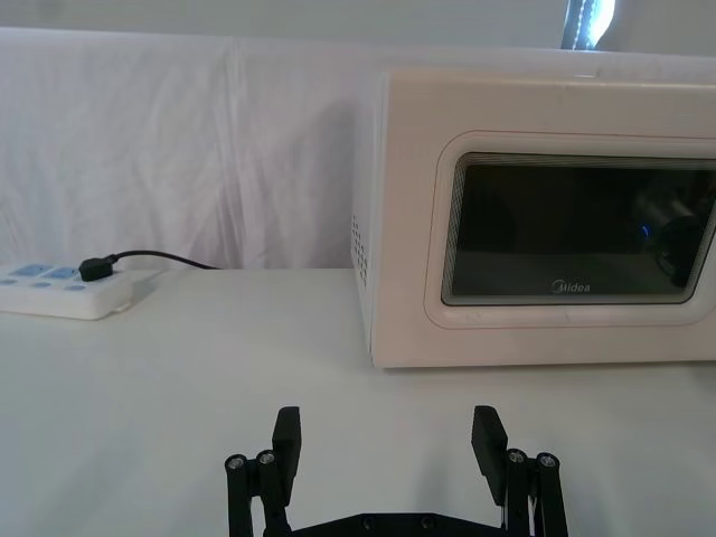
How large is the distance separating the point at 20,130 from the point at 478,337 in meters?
0.643

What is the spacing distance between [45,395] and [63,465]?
9.5cm

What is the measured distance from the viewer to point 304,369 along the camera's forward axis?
403 mm

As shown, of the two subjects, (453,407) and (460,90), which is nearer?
(460,90)

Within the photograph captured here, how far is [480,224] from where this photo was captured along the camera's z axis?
0.345 meters

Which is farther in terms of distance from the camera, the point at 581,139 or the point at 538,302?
the point at 538,302

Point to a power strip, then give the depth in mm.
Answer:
(62,291), 477 mm

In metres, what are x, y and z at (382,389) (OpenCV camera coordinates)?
(0.017, 0.103, 0.377)

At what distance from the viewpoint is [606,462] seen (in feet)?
1.003

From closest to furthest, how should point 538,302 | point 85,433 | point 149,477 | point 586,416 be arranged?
point 149,477, point 85,433, point 586,416, point 538,302

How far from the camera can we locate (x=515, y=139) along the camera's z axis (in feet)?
1.037

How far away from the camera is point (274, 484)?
14.6cm

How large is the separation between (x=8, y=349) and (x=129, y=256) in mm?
193

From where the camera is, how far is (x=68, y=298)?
474mm

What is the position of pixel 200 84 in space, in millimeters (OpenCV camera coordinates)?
(-216, -248, 593)

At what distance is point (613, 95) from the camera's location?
1.020 feet

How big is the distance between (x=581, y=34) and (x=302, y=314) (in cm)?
77.3

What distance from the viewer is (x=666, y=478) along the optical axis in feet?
0.968
